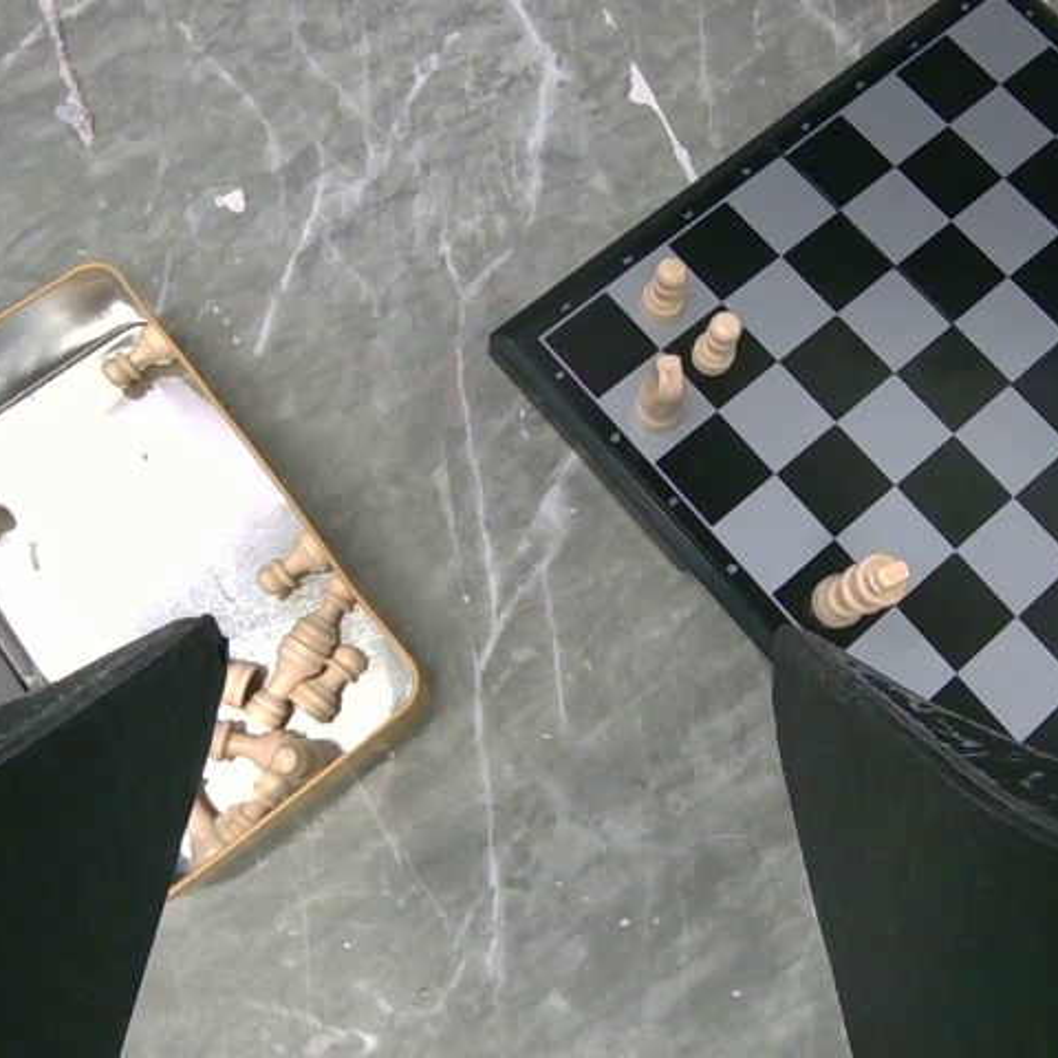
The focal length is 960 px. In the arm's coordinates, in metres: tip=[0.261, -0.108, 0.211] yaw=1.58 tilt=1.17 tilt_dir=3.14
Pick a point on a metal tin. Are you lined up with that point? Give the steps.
Metal tin: pixel (148, 512)
Spot straight below the gripper: (493, 741)
Offset right in the image ≈ -0.130 m
Offset up in the image ≈ 0.081 m
Image right, in the arm's axes = (cos(yaw), sin(yaw)) = (cos(1.58), sin(1.58)) = (-0.009, 1.000)
Image up, in the arm's axes = (-sin(yaw), cos(yaw)) = (-1.000, -0.009)
Move = offset right × image right + offset up × image up = -0.130 × (-0.009, 1.000) + 0.081 × (-1.000, -0.009) = (-0.080, -0.131) m
Target = tip + move = (0.261, -0.108) + (-0.080, -0.131) = (0.181, -0.239) m
Distance to move = √((-0.080)² + (-0.131)²) = 0.153 m
Lined up (within 0.02 m)? 0.153 ≥ 0.02, so no
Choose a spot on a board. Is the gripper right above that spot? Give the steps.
Board: pixel (986, 413)
Spot straight below the gripper: (493, 741)
Offset right in the image ≈ 0.183 m
Offset up in the image ≈ 0.121 m
Image right, in the arm's axes = (cos(yaw), sin(yaw)) = (cos(1.58), sin(1.58)) = (-0.009, 1.000)
Image up, in the arm's axes = (-sin(yaw), cos(yaw)) = (-1.000, -0.009)
Move = offset right × image right + offset up × image up = 0.183 × (-0.009, 1.000) + 0.121 × (-1.000, -0.009) = (-0.123, 0.182) m
Target = tip + move = (0.261, -0.108) + (-0.123, 0.182) = (0.138, 0.074) m
Distance to move = √((-0.123)² + 0.182²) = 0.220 m
Lined up (within 0.02 m)? 0.220 ≥ 0.02, so no
